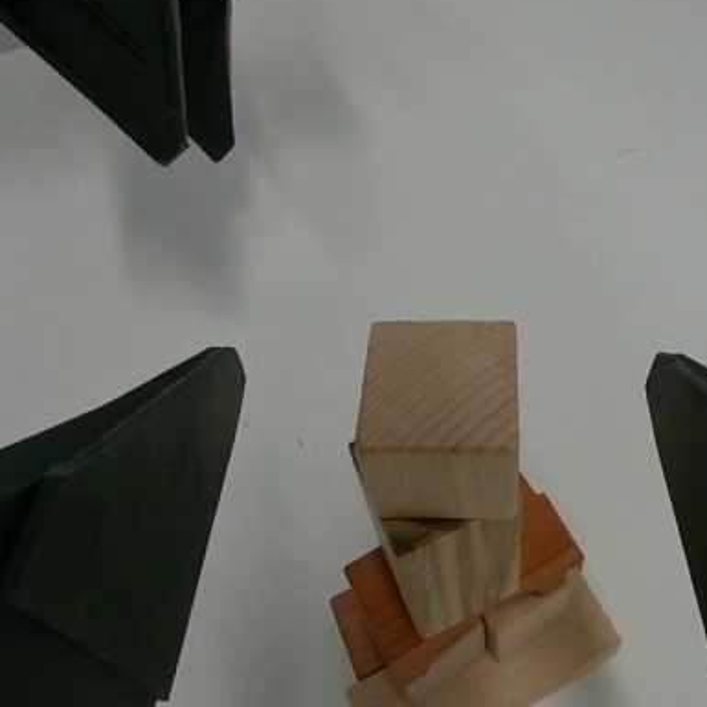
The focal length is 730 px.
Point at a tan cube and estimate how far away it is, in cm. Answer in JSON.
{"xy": [437, 408], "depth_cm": 13.1}
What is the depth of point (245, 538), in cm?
28.6
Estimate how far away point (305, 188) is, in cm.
43.0
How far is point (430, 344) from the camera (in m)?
0.141
